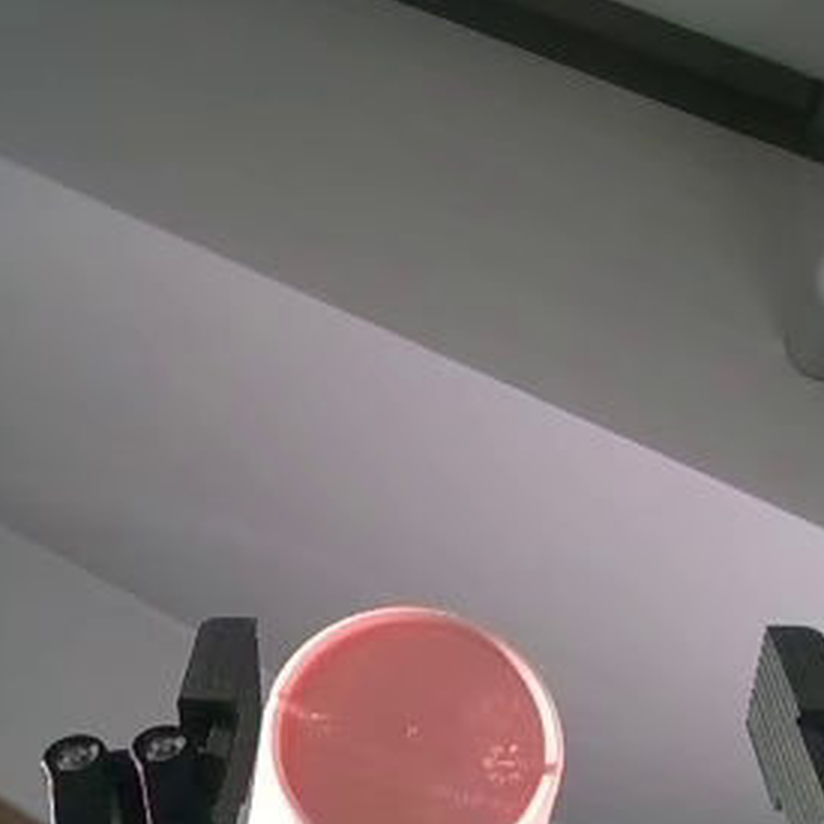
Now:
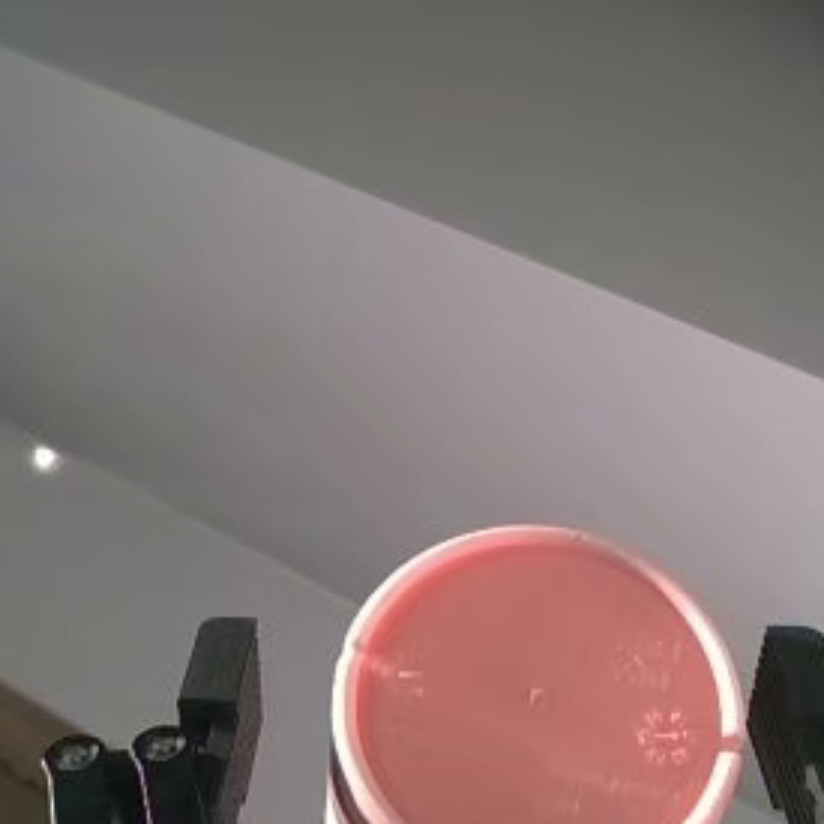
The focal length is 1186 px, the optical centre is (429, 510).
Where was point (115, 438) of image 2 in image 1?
[19, 500]
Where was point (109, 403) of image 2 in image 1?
[15, 465]
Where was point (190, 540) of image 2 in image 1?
[90, 601]
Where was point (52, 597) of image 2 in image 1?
out of view
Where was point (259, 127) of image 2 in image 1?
[176, 214]
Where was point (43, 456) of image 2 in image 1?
out of view
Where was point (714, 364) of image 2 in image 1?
[593, 449]
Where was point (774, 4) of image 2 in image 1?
[653, 120]
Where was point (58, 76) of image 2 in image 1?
out of view
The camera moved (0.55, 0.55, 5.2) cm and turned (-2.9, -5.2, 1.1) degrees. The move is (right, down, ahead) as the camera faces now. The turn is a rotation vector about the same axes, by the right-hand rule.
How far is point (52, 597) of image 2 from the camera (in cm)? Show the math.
In image 1: out of view, so can't triangulate
Estimated depth ≈ 110.5 cm
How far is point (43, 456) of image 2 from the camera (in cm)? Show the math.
In image 1: out of view, so can't triangulate
Estimated depth ≈ 121.2 cm
